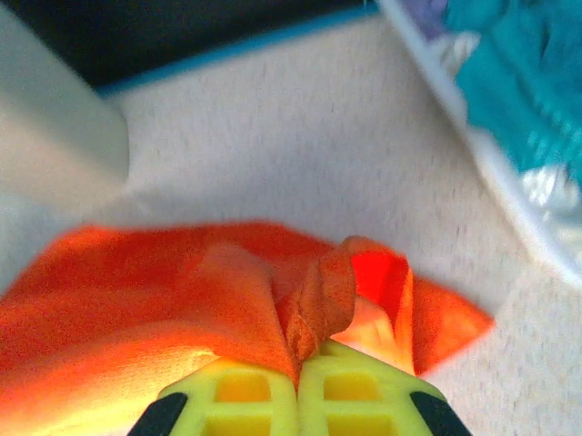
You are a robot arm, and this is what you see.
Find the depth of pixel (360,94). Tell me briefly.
Seen from the camera, pixel (360,94) lies at a depth of 40.2 centimeters.
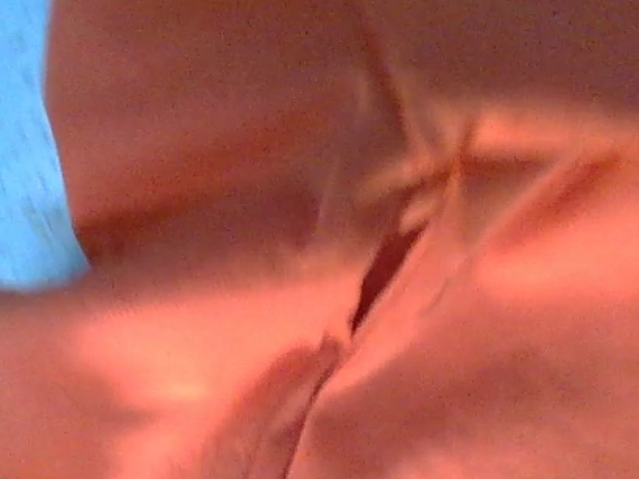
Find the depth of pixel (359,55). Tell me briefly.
Seen from the camera, pixel (359,55) lies at a depth of 16.5 centimeters.
